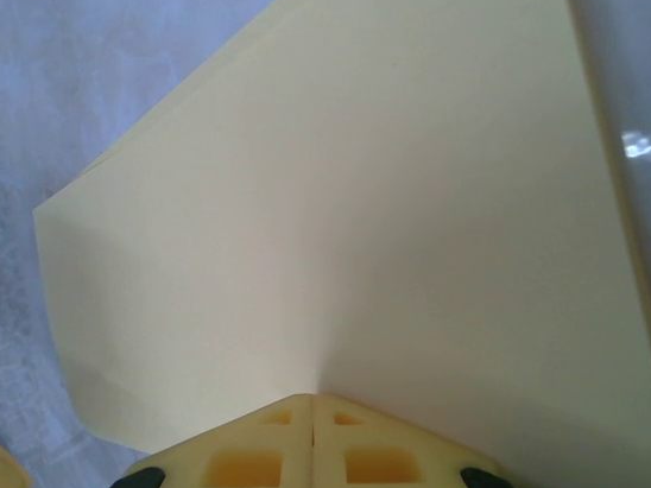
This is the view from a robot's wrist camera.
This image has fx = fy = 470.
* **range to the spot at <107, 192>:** 0.137 m
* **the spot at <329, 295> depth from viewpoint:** 0.082 m
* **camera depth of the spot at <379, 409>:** 0.080 m
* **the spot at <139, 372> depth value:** 0.148 m
